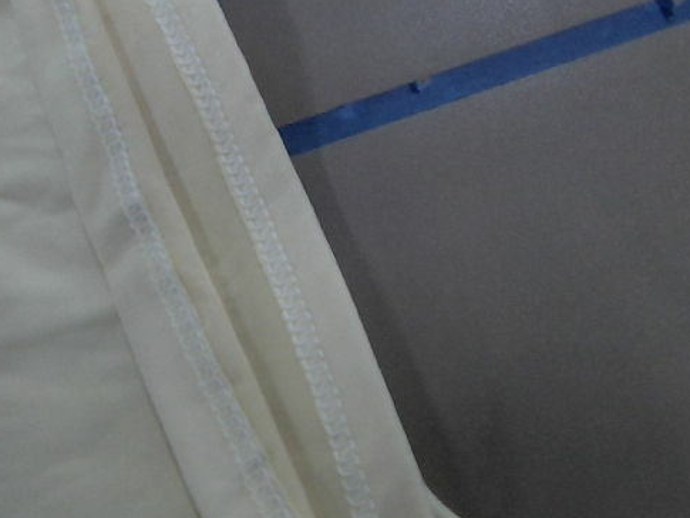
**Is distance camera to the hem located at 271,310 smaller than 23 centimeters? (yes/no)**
Yes

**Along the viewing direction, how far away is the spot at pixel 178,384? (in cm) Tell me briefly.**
The range from the camera to the spot at pixel 178,384 is 17.6 centimeters.

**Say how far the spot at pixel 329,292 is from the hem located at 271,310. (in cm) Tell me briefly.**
From the spot at pixel 329,292 to the hem located at 271,310 it is 1.7 centimeters.

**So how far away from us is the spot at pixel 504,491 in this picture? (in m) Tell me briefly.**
From the viewpoint of this photo, the spot at pixel 504,491 is 0.161 meters away.

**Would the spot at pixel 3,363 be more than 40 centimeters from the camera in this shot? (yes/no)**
No

